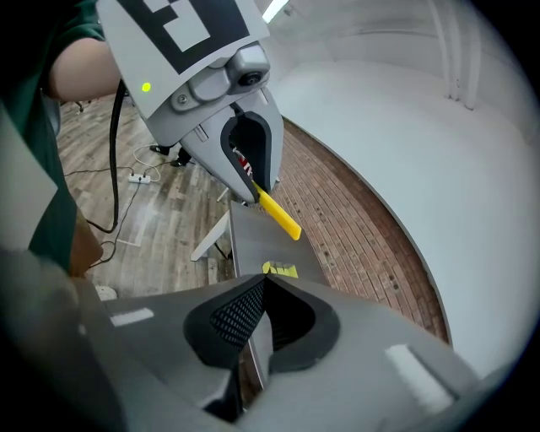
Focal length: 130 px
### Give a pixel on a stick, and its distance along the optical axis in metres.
(279, 215), 0.130 m

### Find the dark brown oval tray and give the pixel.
I can't see the dark brown oval tray here.

